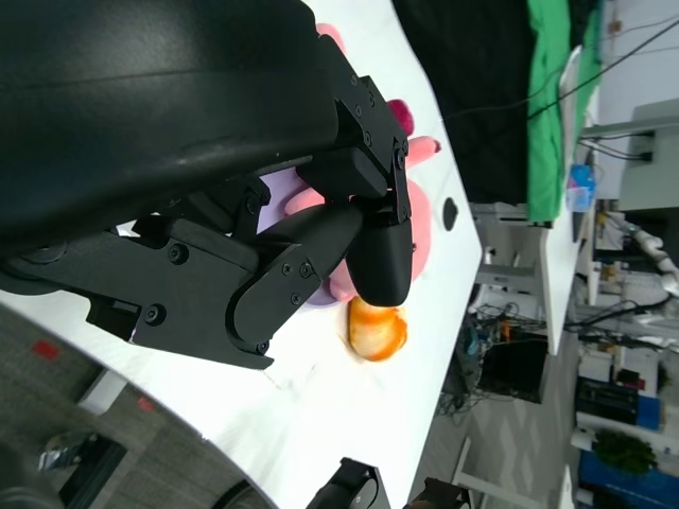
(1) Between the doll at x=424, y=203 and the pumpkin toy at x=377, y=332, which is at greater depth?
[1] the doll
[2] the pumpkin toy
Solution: 2
